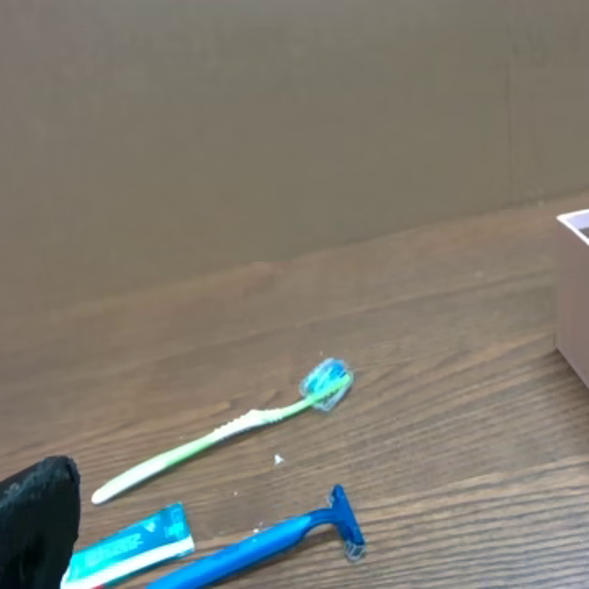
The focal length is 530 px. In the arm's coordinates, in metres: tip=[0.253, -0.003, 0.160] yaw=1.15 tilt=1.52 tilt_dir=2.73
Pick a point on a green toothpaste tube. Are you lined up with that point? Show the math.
Green toothpaste tube: at (156, 540)
Where the gripper would land if it went straight down: below the image
Offset right in the image ≈ -0.138 m
Offset up in the image ≈ 0.125 m
Image right, in the arm's axes = (cos(yaw), sin(yaw)) = (cos(1.15), sin(1.15)) = (0.408, 0.913)
Image up, in the arm's axes = (-sin(yaw), cos(yaw)) = (-0.913, 0.408)
Move = offset right × image right + offset up × image up = -0.138 × (0.408, 0.913) + 0.125 × (-0.913, 0.408) = (-0.170, -0.075) m
Target = tip + move = (0.253, -0.003) + (-0.170, -0.075) = (0.083, -0.078) m
Distance to move = √((-0.170)² + (-0.075)²) = 0.186 m
Lined up (within 0.02 m)? 0.186 ≥ 0.02, so no
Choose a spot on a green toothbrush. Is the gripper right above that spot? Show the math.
Green toothbrush: at (328, 382)
Where the gripper would land if it went straight down: below the image
Offset right in the image ≈ -0.042 m
Offset up in the image ≈ 0.241 m
Image right, in the arm's axes = (cos(yaw), sin(yaw)) = (cos(1.15), sin(1.15)) = (0.408, 0.913)
Image up, in the arm's axes = (-sin(yaw), cos(yaw)) = (-0.913, 0.408)
Move = offset right × image right + offset up × image up = -0.042 × (0.408, 0.913) + 0.241 × (-0.913, 0.408) = (-0.237, 0.060) m
Target = tip + move = (0.253, -0.003) + (-0.237, 0.060) = (0.016, 0.057) m
Distance to move = √((-0.237)² + 0.060²) = 0.244 m
Lined up (within 0.02 m)? 0.244 ≥ 0.02, so no
